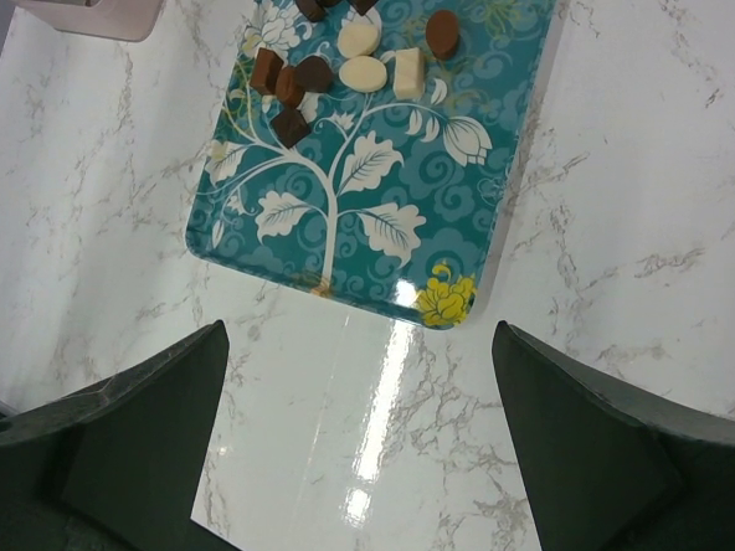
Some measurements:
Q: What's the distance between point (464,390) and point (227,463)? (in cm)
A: 21.2 cm
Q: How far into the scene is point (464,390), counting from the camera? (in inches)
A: 13.3 in
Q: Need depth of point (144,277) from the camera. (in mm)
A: 470 mm
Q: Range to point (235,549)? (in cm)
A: 39.2 cm
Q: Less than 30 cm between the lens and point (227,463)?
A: No
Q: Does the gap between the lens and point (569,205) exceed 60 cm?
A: No
